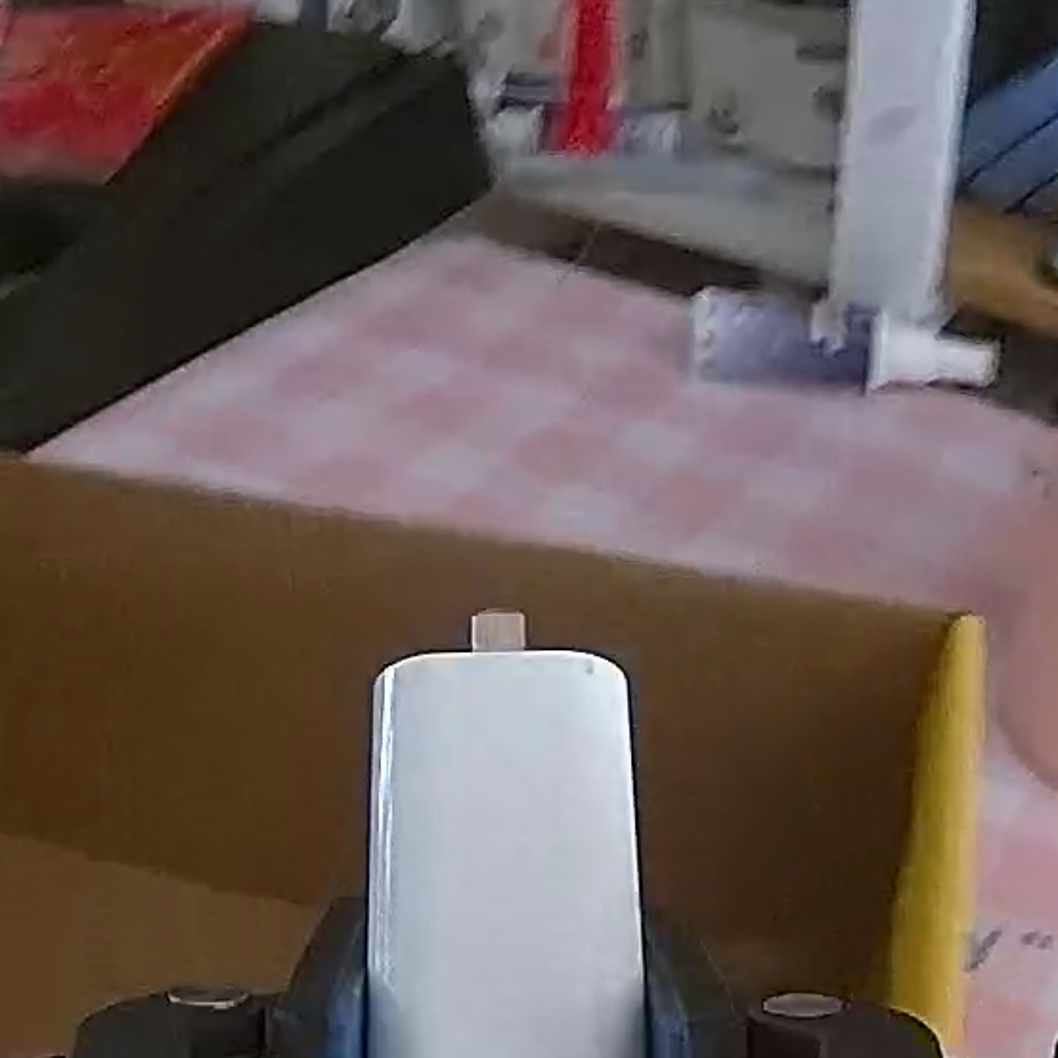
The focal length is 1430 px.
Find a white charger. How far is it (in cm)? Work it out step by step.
Pixel: (507, 921)
Edge pixels: (368, 917), (643, 917)
Span in pixels = 643 - 368 = 275 px
True span: about 2.4 cm
Distance = focal length * true span / span in pixels = 1430 * 2.4 / 275 = 12.5 cm
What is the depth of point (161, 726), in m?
0.312
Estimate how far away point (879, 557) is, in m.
0.451
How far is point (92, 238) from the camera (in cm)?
56.3
